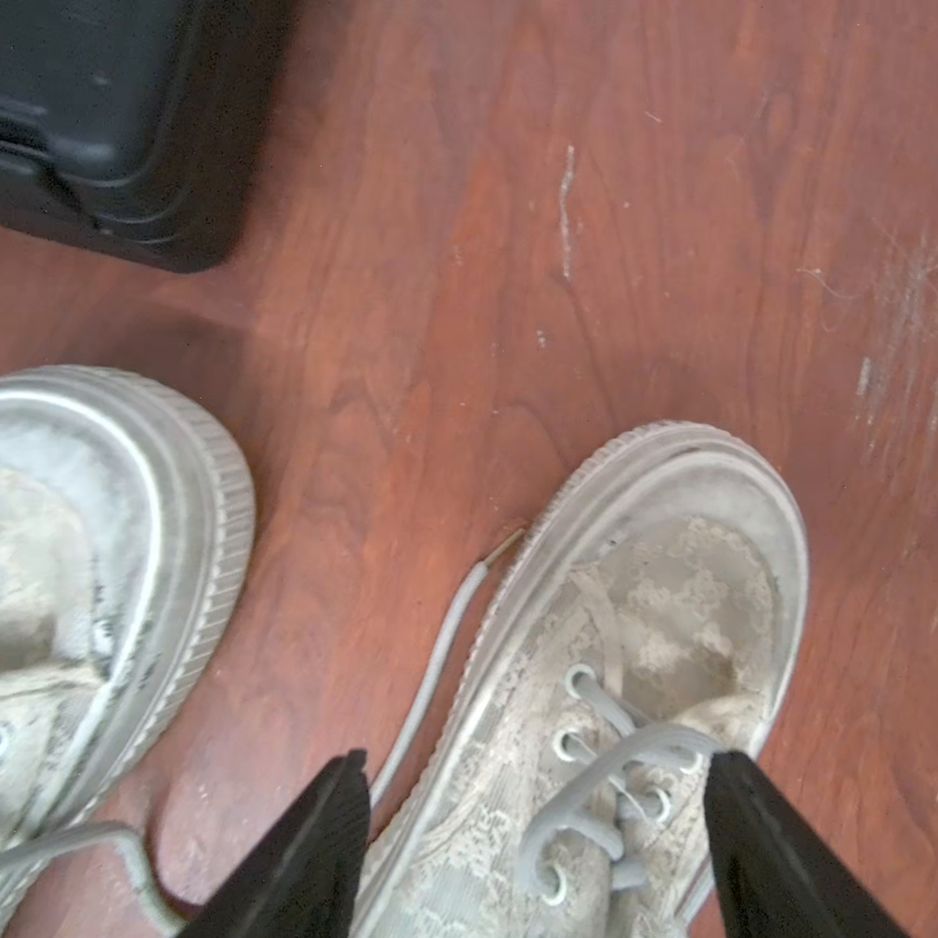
Relative to the black plastic case at column 77, row 116, the gripper is on the right.
With respect to the shoe at column 18, row 559, the fingertips show up on the right side of the frame.
Along the image's vertical axis, the shoe at column 18, row 559 is displaced from the black plastic case at column 77, row 116 in this direction: down.
